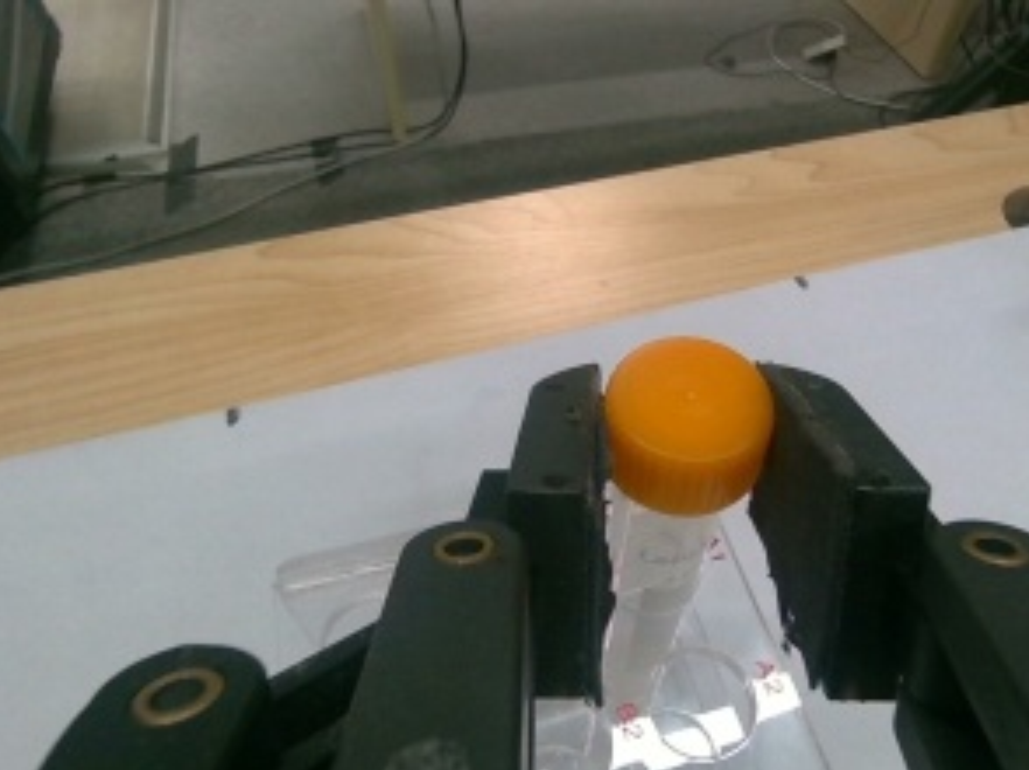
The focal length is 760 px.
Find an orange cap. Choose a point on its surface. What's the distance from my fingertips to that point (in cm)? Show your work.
Where the fingertips would meet: pixel (669, 433), depth ≈ 11.2 cm
Orange cap: pixel (687, 404), depth ≈ 8.0 cm
Ahead = object depth − fingertip depth = 8.0 − 11.2 = -3.2 cm
Right of the fingertips ≈ -0.1 cm
Down from the fingertips ≈ -0.4 cm
Straight-line distance = √(ahead² + right² + down²) = √((-3.2)² + (-0.1)² + (-0.4)²) = 3.2 cm
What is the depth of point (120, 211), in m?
1.312
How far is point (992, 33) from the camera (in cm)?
152.1
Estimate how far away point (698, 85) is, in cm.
164.2
